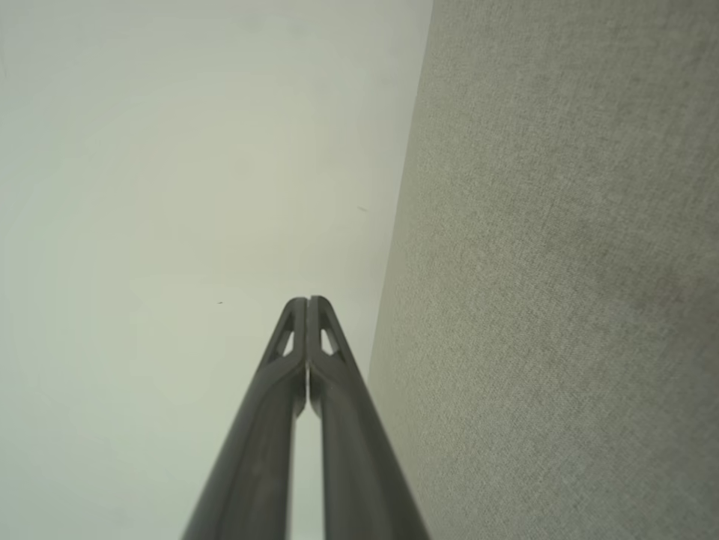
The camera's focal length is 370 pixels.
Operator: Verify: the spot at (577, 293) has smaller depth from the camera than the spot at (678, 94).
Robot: No
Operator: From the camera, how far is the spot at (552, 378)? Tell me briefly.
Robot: That's 17.6 cm.
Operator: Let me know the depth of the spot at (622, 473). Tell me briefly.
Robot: I'd say 14.1 cm.
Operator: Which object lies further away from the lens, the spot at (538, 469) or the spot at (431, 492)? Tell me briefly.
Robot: It would be the spot at (431, 492).
